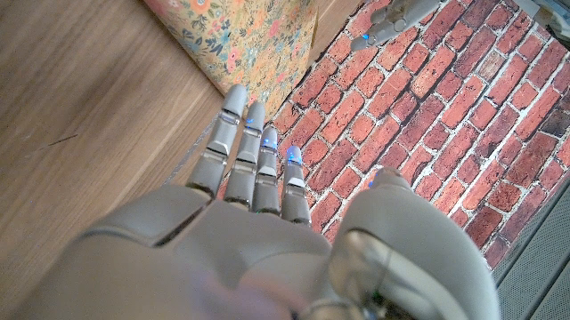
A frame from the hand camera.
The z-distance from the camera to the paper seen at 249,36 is 24.7 cm.
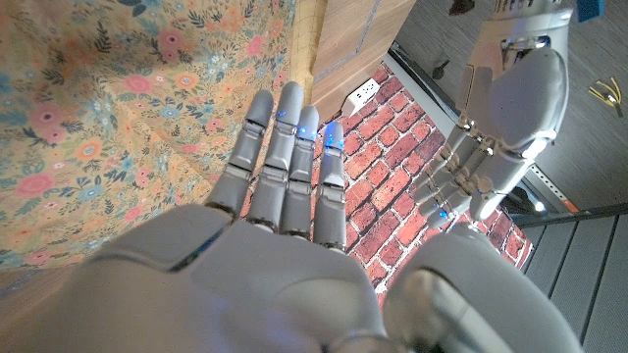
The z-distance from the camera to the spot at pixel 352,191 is 72.7 cm.
